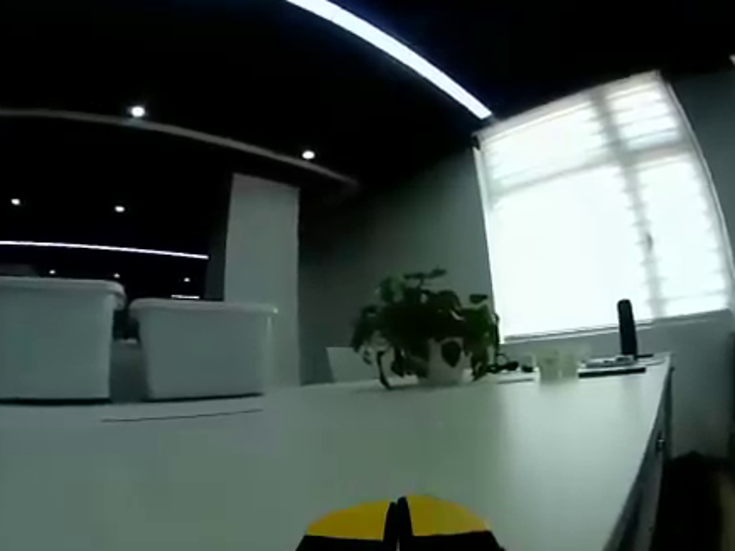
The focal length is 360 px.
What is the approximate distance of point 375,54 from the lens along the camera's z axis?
8.285 ft

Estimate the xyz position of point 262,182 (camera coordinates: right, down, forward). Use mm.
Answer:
(-1071, -959, 3439)

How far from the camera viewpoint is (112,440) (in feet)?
0.96

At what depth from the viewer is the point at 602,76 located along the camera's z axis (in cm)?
195.4

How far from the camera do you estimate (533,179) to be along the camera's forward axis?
240.5 centimetres

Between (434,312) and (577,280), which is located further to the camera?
(577,280)

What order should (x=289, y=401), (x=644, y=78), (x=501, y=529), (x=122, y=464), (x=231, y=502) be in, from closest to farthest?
(x=501, y=529), (x=231, y=502), (x=122, y=464), (x=289, y=401), (x=644, y=78)

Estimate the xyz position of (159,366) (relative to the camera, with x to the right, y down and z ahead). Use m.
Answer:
(-0.501, 0.196, 0.724)

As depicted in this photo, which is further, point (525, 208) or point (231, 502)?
point (525, 208)

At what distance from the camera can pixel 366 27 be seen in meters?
1.66

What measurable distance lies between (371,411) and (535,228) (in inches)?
89.10

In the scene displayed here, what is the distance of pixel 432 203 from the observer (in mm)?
3122

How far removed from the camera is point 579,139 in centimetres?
212.5

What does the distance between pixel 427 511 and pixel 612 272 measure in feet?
7.75

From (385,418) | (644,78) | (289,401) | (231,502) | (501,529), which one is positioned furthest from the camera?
(644,78)

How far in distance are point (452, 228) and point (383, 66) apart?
60.52 inches

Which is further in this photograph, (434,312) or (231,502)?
(434,312)

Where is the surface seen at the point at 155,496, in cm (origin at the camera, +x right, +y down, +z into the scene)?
(-13.6, 12.8, 15.9)

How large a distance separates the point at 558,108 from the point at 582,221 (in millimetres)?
947

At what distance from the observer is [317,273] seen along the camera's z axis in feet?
13.90

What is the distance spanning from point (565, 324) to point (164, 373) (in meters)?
2.27

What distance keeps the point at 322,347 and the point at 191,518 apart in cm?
392.7

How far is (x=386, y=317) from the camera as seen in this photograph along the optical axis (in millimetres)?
968
